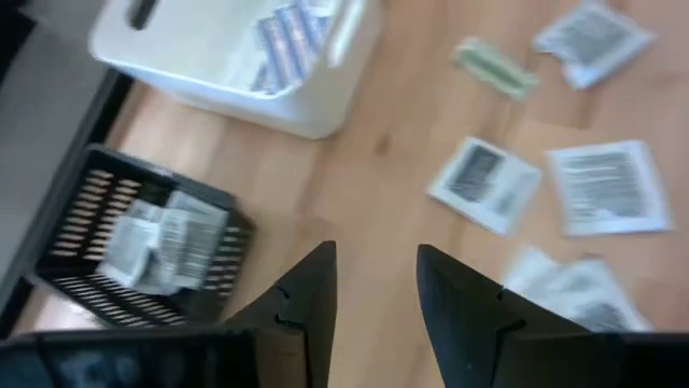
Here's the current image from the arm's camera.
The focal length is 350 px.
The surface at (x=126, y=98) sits 13.9 in from the camera.
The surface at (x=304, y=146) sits 11.0 in from the camera.
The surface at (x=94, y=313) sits 9.3 in from the camera.
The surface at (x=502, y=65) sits 9.7 in from the camera.
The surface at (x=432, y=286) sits 3.5 in from the camera.
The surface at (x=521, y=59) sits 9.6 in from the camera.
